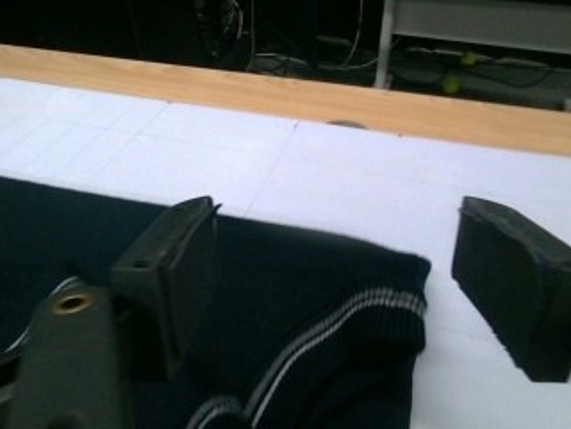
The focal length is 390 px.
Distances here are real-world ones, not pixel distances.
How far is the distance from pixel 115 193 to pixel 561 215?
0.917 ft

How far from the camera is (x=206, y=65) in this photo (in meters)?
1.56

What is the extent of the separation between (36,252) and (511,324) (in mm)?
240

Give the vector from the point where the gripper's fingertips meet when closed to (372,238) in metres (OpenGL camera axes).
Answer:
(0.035, -0.007, -0.108)

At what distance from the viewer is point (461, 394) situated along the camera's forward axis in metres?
0.16

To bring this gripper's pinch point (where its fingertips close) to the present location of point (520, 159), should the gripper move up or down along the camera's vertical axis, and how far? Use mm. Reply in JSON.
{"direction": "up", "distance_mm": 44}

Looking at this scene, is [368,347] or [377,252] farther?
[377,252]

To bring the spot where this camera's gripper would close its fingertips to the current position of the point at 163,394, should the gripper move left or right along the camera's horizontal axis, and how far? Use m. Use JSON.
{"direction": "left", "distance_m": 0.065}

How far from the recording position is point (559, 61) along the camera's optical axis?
1.49 m

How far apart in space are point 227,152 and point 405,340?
0.603 feet

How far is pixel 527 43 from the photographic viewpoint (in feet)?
4.16

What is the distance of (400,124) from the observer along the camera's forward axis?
12.78 inches

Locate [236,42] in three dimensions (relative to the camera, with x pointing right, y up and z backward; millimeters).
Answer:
(-213, 757, -1712)

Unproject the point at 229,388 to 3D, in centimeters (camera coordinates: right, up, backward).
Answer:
(-2.3, -7.3, -16.3)

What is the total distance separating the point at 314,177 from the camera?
0.853 ft

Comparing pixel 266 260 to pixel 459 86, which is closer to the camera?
pixel 266 260

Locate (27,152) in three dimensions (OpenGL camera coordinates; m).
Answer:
(-0.196, 0.047, -0.304)

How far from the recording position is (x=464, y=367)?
0.548 ft

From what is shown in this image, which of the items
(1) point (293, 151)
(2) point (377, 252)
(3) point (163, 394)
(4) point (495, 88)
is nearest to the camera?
(3) point (163, 394)

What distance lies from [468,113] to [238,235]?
23.6 centimetres

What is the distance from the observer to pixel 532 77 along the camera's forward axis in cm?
155.3

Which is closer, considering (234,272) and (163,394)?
(163,394)

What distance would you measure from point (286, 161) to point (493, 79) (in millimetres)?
1651

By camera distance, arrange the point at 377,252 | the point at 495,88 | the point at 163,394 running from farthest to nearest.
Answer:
the point at 495,88 → the point at 377,252 → the point at 163,394

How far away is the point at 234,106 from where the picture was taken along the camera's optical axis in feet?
1.19

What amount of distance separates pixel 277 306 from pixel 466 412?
93mm

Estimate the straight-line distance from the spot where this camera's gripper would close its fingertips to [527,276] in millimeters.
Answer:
51
